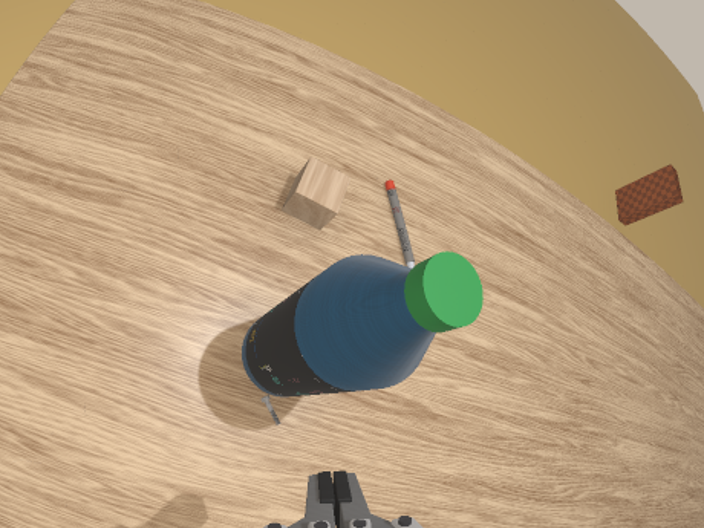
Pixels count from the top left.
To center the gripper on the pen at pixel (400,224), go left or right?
My answer: right.
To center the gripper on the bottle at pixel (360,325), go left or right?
My answer: right.
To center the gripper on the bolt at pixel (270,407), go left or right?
My answer: left.
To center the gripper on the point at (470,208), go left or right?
My answer: right.
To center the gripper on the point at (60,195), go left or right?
My answer: left.
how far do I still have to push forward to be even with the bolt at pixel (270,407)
16.7 cm more.
